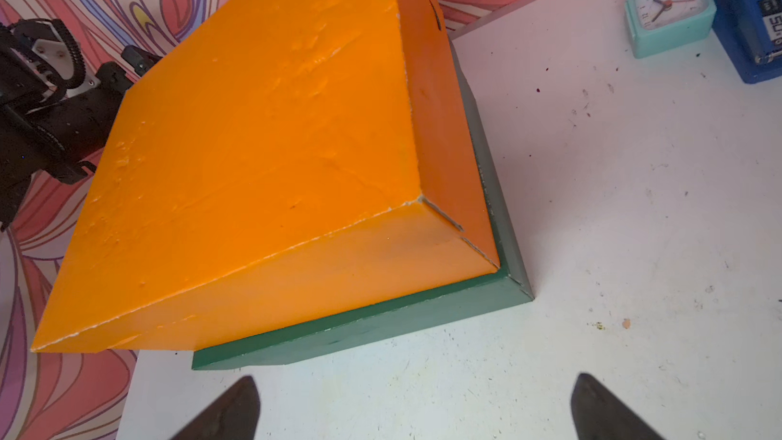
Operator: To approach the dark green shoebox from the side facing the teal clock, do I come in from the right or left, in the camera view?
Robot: Right.
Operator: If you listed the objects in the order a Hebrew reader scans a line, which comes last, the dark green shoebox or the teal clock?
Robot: The dark green shoebox.
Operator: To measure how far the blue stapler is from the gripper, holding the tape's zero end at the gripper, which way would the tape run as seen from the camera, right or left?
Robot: Right.
